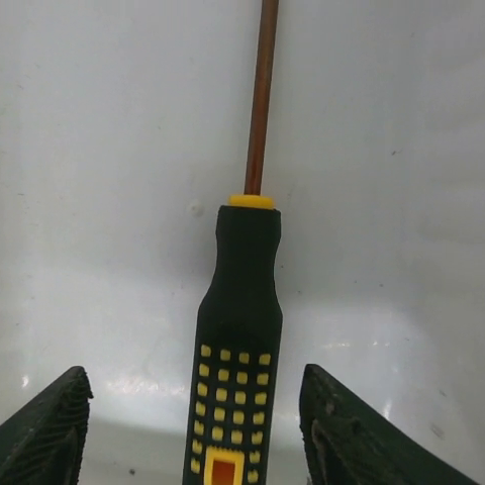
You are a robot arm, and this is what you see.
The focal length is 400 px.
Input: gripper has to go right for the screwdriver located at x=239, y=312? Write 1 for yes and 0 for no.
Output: 1
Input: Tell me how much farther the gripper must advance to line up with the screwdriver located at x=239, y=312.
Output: 0.016 m.
